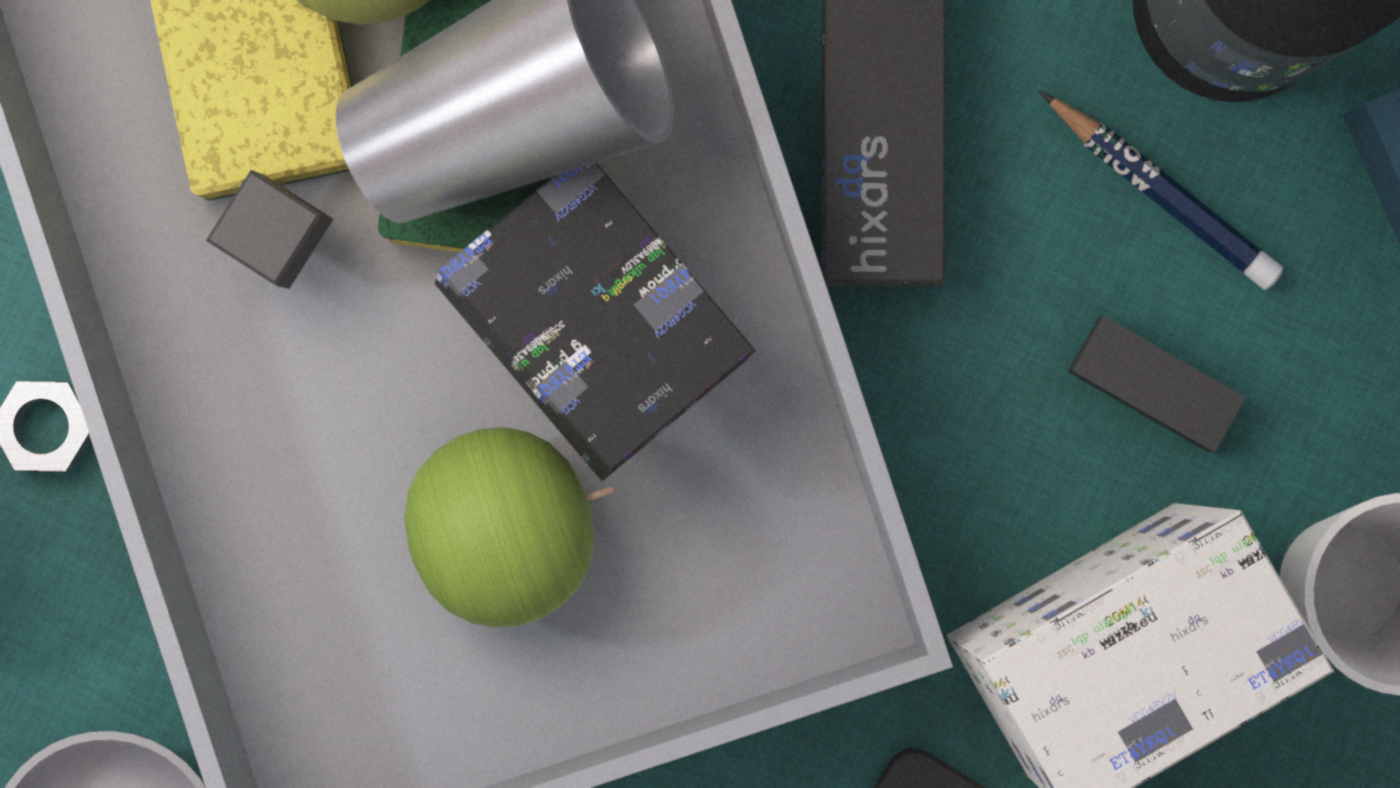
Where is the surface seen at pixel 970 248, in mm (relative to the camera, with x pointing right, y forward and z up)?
(100, 1313, 54)

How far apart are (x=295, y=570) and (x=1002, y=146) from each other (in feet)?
0.999

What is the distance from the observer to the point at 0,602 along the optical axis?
1310 mm

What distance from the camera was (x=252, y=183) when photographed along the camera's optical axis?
1.251 meters

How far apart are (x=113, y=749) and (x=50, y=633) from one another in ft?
0.169

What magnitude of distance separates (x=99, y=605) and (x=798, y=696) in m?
0.267

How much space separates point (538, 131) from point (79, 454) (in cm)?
23.1

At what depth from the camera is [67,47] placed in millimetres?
1311

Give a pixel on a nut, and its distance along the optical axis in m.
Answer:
(16, 439), 1.296 m

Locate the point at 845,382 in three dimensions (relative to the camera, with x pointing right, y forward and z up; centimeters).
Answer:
(5.1, 123.7, 0.4)

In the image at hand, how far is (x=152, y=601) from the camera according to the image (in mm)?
1236

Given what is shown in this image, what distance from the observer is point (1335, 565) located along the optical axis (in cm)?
130.7

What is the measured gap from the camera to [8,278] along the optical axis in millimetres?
1312

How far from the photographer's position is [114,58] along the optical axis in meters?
1.311

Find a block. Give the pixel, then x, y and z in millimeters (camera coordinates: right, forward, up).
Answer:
(269, 229), at (-152, 1251, 58)

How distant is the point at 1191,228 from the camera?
1306mm
